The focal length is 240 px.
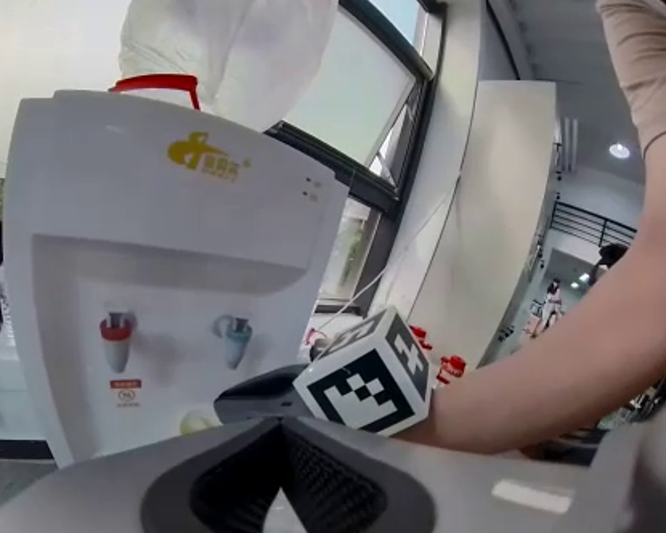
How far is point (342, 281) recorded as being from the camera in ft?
5.367

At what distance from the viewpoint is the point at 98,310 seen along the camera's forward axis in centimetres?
13.3

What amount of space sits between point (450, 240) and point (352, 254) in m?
0.604

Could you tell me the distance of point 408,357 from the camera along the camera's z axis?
0.438ft

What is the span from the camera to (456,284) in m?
1.173

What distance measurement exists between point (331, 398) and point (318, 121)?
1.231 metres

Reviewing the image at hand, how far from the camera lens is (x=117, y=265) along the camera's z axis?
0.460 feet

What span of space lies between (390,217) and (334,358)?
4.683ft

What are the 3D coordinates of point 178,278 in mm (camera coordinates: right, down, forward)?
(-127, 7, 174)

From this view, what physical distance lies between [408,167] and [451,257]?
0.571 metres

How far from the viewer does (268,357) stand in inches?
10.06

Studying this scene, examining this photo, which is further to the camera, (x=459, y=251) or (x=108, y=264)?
(x=459, y=251)

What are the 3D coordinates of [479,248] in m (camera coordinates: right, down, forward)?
(0.699, -0.101, 1.127)

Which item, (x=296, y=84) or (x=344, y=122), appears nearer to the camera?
(x=296, y=84)

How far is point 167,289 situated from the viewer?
0.558 feet

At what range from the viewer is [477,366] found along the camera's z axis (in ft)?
3.376

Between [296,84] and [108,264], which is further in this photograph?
[296,84]
